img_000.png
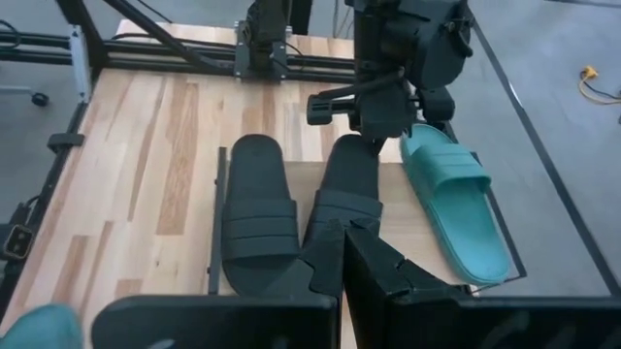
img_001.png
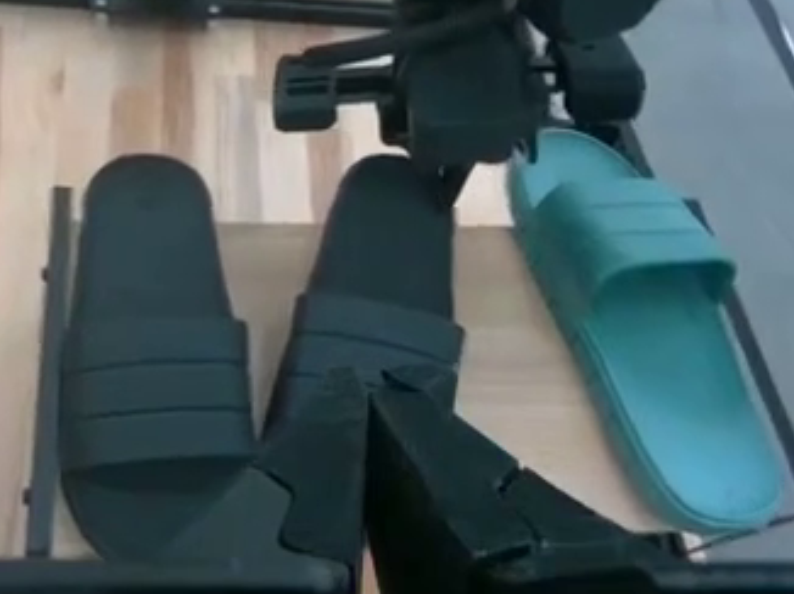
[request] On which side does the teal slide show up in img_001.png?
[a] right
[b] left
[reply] [a]
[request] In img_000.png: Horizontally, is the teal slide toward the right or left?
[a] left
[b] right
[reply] [b]
